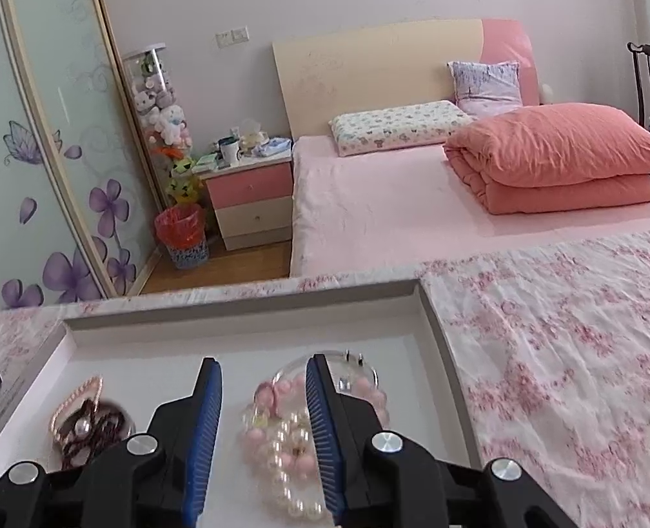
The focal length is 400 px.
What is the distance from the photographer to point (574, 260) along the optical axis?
0.336 m

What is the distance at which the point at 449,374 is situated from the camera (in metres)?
0.221

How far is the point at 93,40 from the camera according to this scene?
1.596 m

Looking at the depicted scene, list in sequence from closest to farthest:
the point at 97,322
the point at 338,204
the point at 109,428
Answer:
the point at 109,428
the point at 97,322
the point at 338,204

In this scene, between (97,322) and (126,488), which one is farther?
(97,322)

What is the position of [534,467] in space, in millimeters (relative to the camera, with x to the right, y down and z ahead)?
(121, 110, 178)

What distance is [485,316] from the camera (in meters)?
0.294

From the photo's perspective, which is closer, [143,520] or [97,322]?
[143,520]

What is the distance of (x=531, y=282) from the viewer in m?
0.321

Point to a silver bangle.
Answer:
(359,363)

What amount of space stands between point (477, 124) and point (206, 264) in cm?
145.7

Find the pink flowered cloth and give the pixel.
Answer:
(620,366)

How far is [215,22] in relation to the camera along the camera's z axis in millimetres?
1795

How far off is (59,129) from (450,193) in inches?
60.52

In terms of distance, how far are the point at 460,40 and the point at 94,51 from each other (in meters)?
1.946

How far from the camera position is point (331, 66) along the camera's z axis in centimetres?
189.7

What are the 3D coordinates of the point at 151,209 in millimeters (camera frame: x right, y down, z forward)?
(-995, -323, 2130)

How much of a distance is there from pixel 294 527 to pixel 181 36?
226.7 centimetres

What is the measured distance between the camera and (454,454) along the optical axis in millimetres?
193

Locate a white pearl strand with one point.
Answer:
(295, 472)
